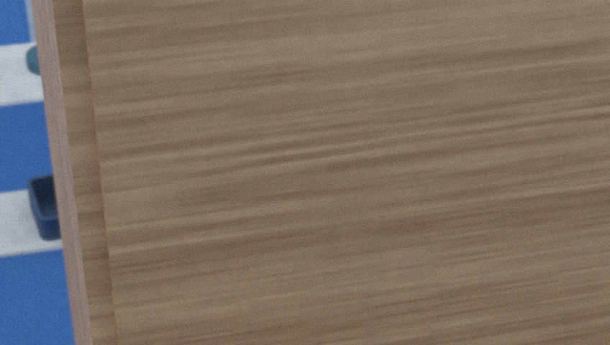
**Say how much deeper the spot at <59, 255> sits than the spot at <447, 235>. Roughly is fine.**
1.84 metres

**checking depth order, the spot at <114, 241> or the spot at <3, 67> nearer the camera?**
the spot at <114, 241>

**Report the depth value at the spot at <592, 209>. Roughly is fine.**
0.26 metres

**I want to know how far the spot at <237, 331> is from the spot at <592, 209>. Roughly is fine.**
0.07 metres

